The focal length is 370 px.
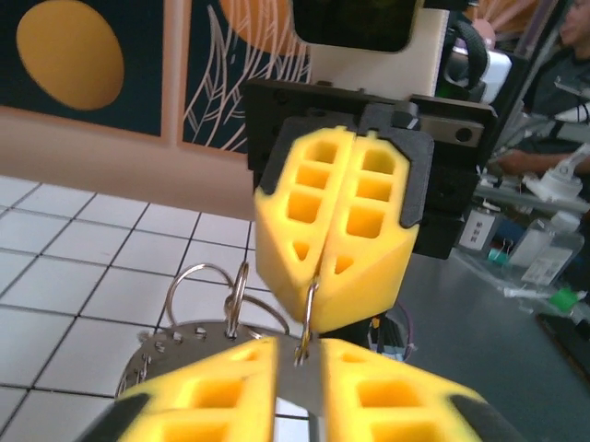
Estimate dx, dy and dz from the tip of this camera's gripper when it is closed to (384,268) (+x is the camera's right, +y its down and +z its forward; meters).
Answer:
(0.025, -0.021, 0.010)

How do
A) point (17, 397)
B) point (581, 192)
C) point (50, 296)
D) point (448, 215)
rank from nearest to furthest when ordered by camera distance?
point (448, 215) < point (17, 397) < point (50, 296) < point (581, 192)

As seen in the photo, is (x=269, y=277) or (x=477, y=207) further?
(x=477, y=207)

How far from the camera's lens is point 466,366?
0.532 metres

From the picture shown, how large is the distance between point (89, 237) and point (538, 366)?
0.743 m

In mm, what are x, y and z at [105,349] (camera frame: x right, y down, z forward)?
(-224, 151, 432)

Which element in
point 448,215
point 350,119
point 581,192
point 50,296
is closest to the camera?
point 350,119

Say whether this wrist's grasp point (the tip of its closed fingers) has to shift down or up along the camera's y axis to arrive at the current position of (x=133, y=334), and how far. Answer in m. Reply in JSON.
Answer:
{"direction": "down", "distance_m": 0.107}

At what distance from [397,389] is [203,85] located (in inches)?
26.85

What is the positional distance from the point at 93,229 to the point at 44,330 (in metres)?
0.212

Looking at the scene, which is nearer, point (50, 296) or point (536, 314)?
point (50, 296)

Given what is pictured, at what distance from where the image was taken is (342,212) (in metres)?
0.109

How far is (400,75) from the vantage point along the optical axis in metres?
0.146

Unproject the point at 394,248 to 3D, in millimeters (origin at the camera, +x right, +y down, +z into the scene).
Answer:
(28, 7, 101)

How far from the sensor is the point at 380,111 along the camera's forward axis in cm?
13.1

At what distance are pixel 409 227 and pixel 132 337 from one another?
0.443 metres

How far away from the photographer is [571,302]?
2.282 feet

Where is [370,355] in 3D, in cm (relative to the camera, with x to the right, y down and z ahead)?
(1.7, 2.9, 8.0)

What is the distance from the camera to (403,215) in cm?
10.7

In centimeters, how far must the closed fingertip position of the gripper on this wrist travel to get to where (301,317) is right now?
1.0

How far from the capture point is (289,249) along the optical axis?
0.334 feet

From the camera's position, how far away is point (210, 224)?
0.693 m

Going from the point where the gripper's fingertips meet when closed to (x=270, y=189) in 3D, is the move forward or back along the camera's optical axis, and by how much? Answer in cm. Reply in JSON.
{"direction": "forward", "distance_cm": 2.0}

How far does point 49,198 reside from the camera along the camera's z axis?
0.652 meters

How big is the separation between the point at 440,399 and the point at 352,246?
0.047 metres

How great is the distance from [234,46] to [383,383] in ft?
2.169

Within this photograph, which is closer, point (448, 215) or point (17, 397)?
point (448, 215)
